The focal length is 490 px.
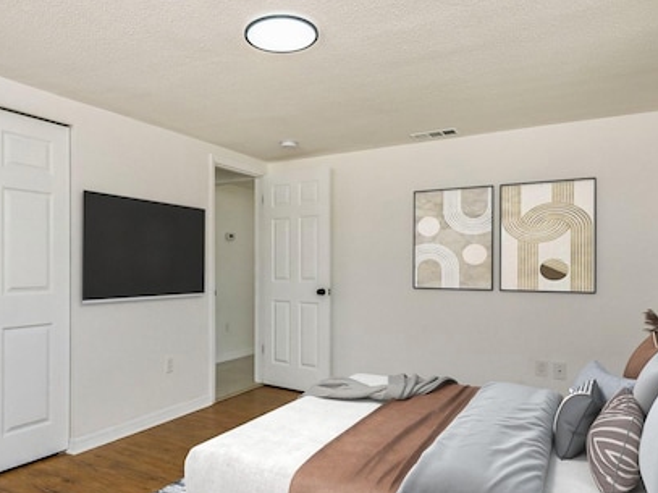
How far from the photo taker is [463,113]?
3.62 metres

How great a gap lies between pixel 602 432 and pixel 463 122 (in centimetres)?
266

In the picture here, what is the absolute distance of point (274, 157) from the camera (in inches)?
194

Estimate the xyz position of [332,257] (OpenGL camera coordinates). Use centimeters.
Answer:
(2, -12, -477)

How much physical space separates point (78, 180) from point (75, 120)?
1.30 ft

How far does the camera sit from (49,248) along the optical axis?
9.80 ft

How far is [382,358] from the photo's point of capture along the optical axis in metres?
4.51

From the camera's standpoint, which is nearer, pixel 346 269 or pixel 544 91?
pixel 544 91

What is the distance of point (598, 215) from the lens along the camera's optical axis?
382cm

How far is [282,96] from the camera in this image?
3.14m

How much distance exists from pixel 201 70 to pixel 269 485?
7.02ft

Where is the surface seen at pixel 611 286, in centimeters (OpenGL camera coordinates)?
(207, -31, -378)

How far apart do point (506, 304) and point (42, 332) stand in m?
3.45

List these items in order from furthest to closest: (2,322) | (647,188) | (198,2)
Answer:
(647,188)
(2,322)
(198,2)

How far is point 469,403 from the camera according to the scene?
2328 mm

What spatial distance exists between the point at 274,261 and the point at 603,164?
2906 millimetres

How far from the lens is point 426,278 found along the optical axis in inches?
171

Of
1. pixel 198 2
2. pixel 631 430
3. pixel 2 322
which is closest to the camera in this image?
pixel 631 430

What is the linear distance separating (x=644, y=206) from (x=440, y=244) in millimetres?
1453

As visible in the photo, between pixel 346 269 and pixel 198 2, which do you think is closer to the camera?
pixel 198 2

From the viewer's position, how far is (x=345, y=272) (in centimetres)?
473

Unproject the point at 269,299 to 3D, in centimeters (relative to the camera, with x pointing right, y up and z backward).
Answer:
(-62, -55, -494)

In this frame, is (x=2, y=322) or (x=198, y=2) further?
(x=2, y=322)
